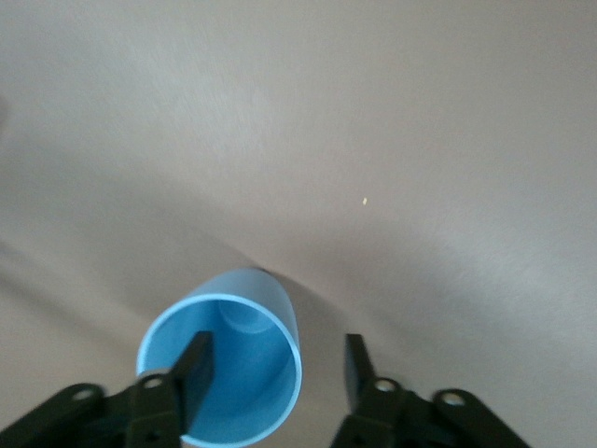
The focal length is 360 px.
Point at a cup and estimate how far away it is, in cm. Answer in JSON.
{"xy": [225, 364], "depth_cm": 24.5}
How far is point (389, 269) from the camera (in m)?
0.27
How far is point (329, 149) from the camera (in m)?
0.26
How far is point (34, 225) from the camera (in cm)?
26.7
